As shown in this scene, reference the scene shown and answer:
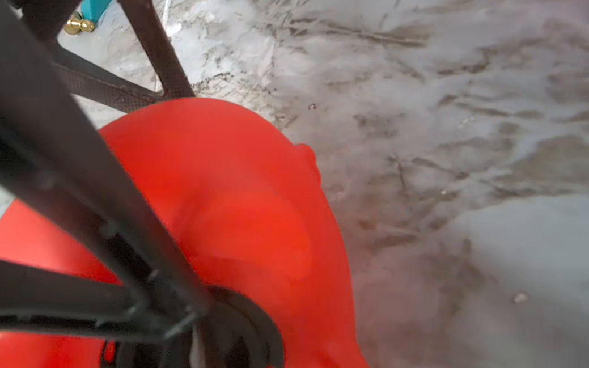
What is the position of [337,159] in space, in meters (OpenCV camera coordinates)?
(0.017, -0.011, 0.182)

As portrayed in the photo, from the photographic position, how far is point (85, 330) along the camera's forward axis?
70 millimetres

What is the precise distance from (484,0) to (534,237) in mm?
95

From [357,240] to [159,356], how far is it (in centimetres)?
9.4

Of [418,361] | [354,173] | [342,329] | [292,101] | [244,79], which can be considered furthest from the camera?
[244,79]

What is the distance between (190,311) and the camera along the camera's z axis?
7.9 centimetres

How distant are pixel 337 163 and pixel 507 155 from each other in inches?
2.30

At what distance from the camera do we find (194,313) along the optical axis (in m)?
0.08

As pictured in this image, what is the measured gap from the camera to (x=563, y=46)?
0.534 ft

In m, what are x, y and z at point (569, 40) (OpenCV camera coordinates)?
(0.095, -0.050, 0.163)

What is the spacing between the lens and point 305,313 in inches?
4.17

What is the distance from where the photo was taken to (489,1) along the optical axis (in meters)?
0.18

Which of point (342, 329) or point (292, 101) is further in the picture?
point (292, 101)

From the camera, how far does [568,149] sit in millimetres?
151

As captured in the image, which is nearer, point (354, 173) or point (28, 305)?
point (28, 305)

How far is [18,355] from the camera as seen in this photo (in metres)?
0.08

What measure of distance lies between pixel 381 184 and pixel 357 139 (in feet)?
0.07

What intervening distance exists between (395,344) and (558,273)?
5.1cm

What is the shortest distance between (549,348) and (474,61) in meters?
0.10

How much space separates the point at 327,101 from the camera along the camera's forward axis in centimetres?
19.5

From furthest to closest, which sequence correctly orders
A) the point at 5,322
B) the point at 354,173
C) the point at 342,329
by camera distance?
the point at 354,173 → the point at 342,329 → the point at 5,322

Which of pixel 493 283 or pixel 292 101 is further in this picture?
pixel 292 101

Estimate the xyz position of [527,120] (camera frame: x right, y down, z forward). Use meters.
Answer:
(0.078, -0.023, 0.159)
